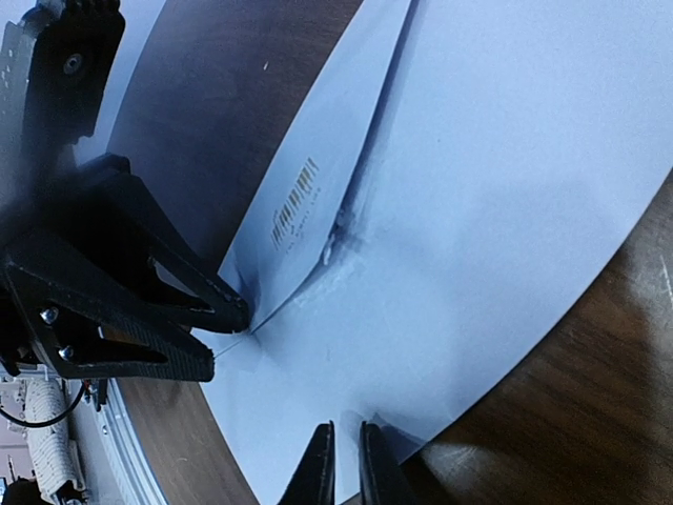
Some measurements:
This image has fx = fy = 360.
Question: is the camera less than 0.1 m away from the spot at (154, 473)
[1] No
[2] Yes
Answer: 1

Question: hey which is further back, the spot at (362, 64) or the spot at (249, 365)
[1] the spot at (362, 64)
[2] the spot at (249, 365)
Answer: 2

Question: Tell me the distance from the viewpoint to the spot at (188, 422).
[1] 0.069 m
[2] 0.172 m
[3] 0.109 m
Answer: 2

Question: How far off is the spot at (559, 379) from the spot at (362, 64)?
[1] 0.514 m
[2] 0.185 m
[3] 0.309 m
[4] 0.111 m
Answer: 4

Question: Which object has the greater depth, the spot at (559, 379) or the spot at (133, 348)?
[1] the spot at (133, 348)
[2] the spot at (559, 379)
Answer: 1

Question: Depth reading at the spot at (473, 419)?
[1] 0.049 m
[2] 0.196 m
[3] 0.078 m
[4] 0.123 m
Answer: 3

